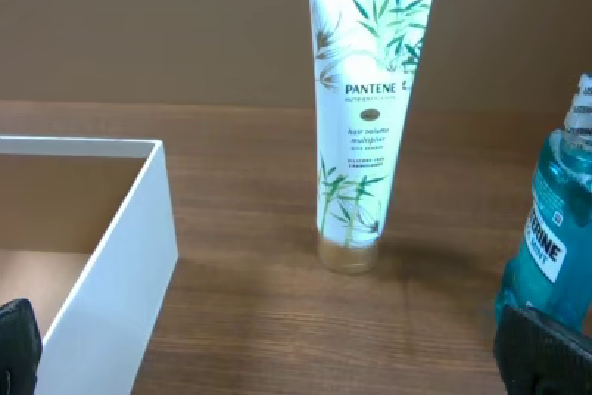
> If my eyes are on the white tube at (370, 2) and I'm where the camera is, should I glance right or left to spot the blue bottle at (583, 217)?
right
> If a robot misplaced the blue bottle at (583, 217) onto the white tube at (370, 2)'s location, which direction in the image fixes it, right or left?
right
